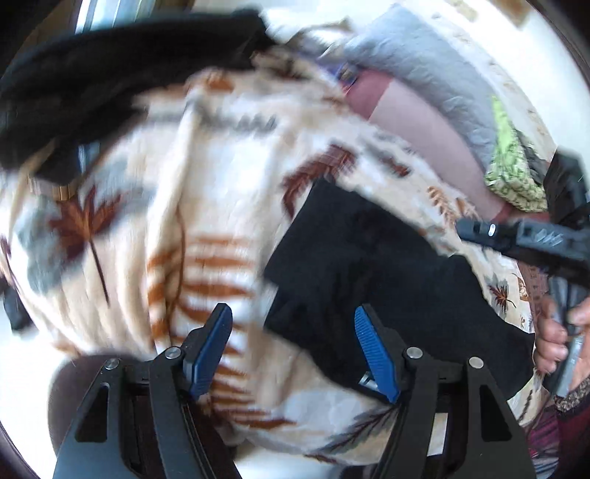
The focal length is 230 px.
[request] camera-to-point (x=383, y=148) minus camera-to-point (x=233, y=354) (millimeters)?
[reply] Approximately 314 mm.
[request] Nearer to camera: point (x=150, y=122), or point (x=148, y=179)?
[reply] Point (x=148, y=179).
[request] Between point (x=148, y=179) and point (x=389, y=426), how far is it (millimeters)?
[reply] Approximately 285 mm.
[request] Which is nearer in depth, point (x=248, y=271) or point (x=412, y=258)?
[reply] Point (x=248, y=271).
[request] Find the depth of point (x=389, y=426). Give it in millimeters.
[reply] Approximately 132 mm.
